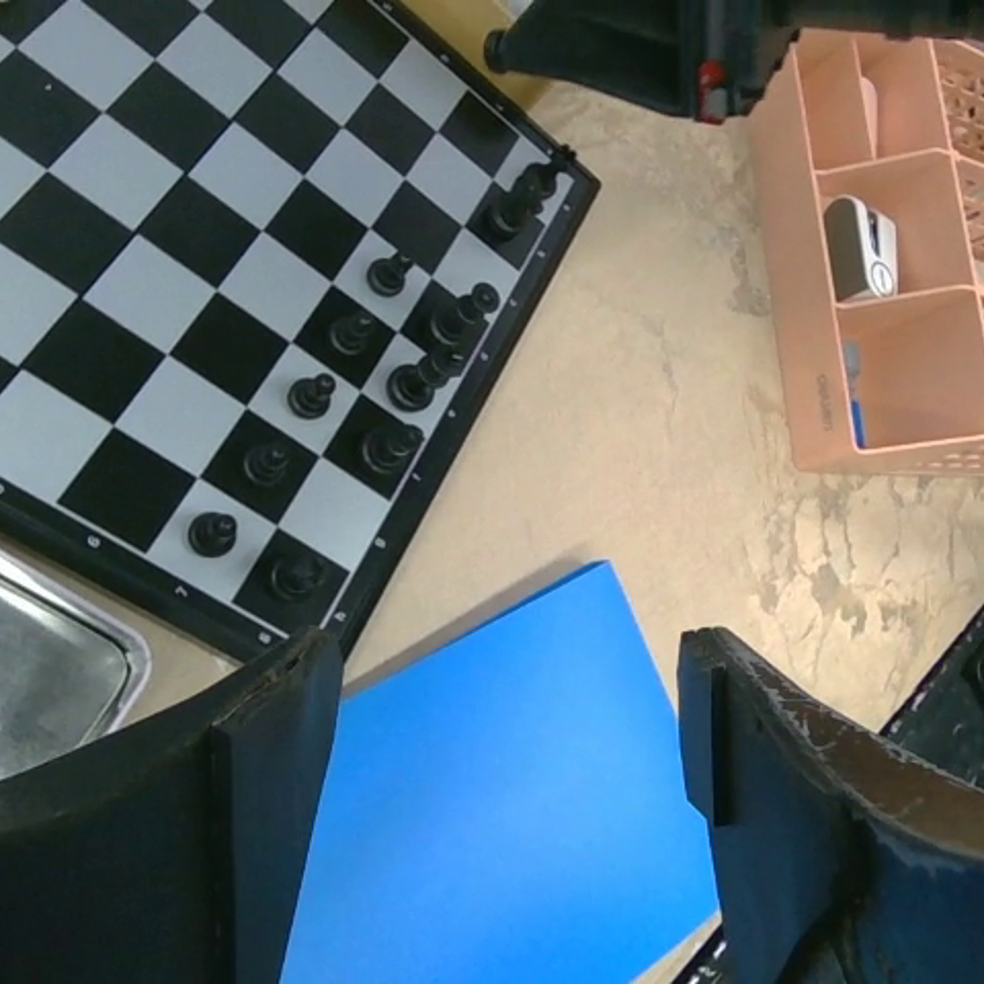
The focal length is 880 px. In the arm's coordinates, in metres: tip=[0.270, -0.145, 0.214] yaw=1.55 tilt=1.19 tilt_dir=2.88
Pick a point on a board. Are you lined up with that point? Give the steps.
Board: pixel (31, 308)
Spot straight below the gripper: (257, 708)
Gap right in the image ≈ -0.087 m
Gap up in the image ≈ 0.123 m
Image right, in the arm's axes = (cos(yaw), sin(yaw)) = (cos(1.55), sin(1.55)) = (0.021, 1.000)
Image up, in the arm's axes = (-sin(yaw), cos(yaw)) = (-1.000, 0.021)
Move = gap right × image right + gap up × image up = -0.087 × (0.021, 1.000) + 0.123 × (-1.000, 0.021) = (-0.125, -0.084) m
Goal = tip + move = (0.270, -0.145) + (-0.125, -0.084) = (0.145, -0.229) m
Length of the move = √((-0.125)² + (-0.084)²) = 0.151 m
Lined up (within 0.02 m)? 0.151 ≥ 0.02, so no
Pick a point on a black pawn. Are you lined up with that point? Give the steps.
Black pawn: pixel (308, 394)
Spot straight below the gripper: (257, 708)
Gap right in the image ≈ 0.005 m
Gap up in the image ≈ 0.113 m
Image right, in the arm's axes = (cos(yaw), sin(yaw)) = (cos(1.55), sin(1.55)) = (0.021, 1.000)
Image up, in the arm's axes = (-sin(yaw), cos(yaw)) = (-1.000, 0.021)
Move = gap right × image right + gap up × image up = 0.005 × (0.021, 1.000) + 0.113 × (-1.000, 0.021) = (-0.113, 0.007) m
Goal = tip + move = (0.270, -0.145) + (-0.113, 0.007) = (0.157, -0.138) m
Length of the move = √((-0.113)² + 0.007²) = 0.113 m
Lined up (within 0.02 m)? 0.113 ≥ 0.02, so no
